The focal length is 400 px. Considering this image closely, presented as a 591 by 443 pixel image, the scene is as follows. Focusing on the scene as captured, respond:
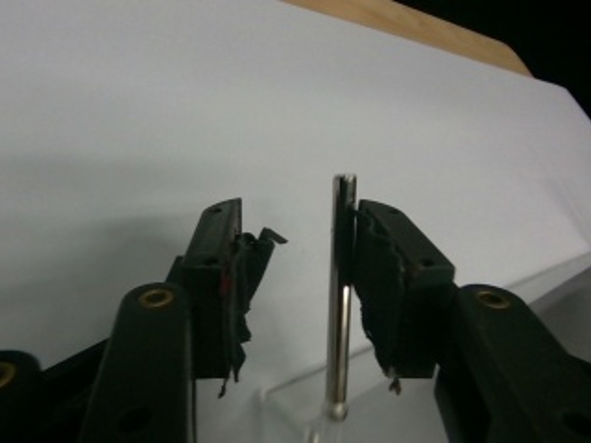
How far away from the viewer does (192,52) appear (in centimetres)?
17.6

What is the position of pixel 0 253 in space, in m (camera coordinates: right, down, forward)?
(-0.076, 0.008, 0.097)

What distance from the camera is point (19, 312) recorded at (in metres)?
0.094

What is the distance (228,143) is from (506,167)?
0.767ft

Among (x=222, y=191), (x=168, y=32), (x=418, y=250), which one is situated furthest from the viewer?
(x=168, y=32)

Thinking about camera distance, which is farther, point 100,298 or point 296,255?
point 296,255

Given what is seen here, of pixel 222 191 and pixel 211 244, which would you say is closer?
pixel 211 244

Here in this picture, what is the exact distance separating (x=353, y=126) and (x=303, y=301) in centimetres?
11.2

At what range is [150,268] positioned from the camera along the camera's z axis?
0.118 meters

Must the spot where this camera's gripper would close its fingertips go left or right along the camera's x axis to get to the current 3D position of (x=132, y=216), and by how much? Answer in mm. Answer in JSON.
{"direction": "left", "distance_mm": 52}

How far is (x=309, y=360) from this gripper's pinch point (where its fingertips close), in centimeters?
5.0

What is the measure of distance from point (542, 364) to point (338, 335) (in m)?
0.047

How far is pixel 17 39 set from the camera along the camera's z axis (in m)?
0.129

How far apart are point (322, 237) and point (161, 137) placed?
0.242 ft

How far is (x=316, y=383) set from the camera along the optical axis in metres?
0.132

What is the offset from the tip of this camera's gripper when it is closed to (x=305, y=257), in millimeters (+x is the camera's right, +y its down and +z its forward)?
(3, 12, 43)

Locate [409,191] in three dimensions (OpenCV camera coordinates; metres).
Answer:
(0.060, -0.016, 0.218)

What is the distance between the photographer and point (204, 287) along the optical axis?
0.236ft

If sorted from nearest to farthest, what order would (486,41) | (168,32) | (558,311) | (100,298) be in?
1. (100,298)
2. (168,32)
3. (558,311)
4. (486,41)

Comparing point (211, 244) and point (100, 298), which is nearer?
point (211, 244)

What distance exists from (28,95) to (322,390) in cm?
13.5

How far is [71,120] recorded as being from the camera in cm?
12.6

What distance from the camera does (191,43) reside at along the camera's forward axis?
17.8 centimetres

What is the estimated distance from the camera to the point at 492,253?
0.234 meters

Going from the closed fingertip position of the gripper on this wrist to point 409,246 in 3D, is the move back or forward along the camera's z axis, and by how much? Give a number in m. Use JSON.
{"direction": "back", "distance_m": 0.034}

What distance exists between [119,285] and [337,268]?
0.204 ft

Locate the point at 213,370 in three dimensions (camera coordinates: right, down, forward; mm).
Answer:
(-16, 29, 76)
